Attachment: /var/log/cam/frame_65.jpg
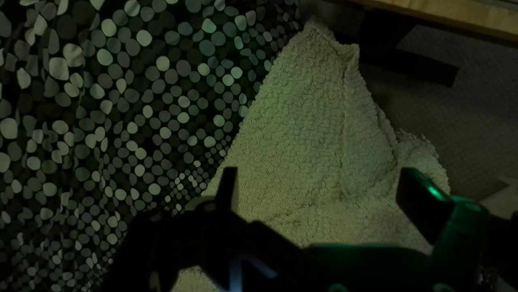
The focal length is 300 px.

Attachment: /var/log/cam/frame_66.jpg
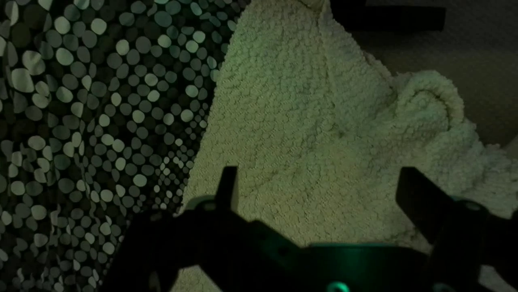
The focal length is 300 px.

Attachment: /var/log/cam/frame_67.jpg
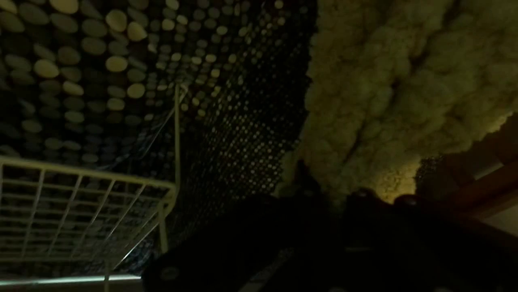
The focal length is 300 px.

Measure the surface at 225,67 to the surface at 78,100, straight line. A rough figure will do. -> Approximately 18 cm
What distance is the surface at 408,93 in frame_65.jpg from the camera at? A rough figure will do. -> Approximately 113 cm
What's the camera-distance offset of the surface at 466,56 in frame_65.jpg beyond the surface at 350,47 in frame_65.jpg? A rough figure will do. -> Approximately 37 cm
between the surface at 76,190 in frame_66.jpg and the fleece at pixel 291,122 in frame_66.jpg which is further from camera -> The surface at 76,190 in frame_66.jpg
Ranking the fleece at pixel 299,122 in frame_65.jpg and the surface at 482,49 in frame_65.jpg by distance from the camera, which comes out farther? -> The surface at 482,49 in frame_65.jpg
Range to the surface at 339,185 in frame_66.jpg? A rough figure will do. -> Approximately 42 cm
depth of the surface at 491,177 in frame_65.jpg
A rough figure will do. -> Approximately 111 cm
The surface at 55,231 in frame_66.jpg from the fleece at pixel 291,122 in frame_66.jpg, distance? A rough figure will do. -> Approximately 53 cm
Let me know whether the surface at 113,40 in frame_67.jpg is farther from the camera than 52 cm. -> No
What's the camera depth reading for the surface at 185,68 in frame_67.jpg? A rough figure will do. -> Approximately 35 cm
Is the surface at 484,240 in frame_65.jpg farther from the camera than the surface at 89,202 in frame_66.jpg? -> No
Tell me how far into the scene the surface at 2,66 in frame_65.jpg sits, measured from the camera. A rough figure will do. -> Approximately 66 cm
